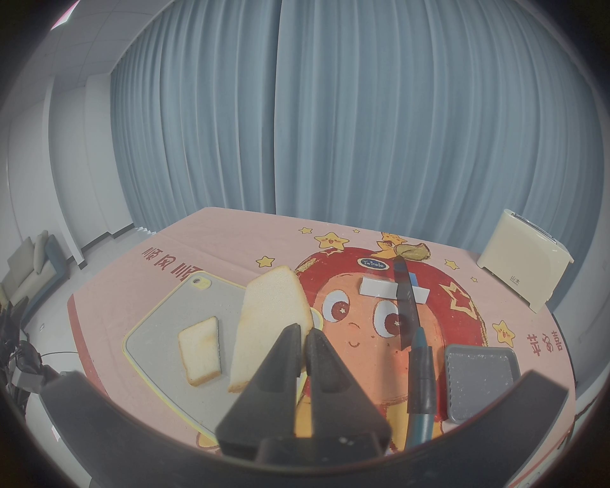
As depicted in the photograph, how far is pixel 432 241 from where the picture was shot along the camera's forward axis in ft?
2.725

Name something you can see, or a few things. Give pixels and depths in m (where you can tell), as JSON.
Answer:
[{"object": "dark grey rectangular plate", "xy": [479, 381]}, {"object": "knife", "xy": [409, 330], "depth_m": 0.159}, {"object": "small white block", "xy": [381, 287], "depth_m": 0.245}]

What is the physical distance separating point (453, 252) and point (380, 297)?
0.321m

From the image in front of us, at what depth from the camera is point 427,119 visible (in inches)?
21.10

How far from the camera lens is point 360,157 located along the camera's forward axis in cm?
75.3

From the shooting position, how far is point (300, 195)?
0.968m

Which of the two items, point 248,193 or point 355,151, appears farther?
point 248,193

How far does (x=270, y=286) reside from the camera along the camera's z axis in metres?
0.114

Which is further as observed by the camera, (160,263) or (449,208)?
(449,208)

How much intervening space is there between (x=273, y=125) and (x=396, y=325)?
40.57 inches

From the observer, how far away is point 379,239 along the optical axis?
41.2 centimetres

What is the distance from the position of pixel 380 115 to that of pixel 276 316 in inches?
36.14

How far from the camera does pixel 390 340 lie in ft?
0.613

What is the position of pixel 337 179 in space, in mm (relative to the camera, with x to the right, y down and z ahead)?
(182, -366, 884)

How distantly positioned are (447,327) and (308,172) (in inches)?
34.97

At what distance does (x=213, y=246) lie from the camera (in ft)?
1.198

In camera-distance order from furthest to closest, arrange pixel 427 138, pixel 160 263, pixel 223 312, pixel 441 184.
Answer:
pixel 441 184 → pixel 427 138 → pixel 160 263 → pixel 223 312

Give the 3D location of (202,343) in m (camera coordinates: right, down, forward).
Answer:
(-0.124, 0.121, 0.162)
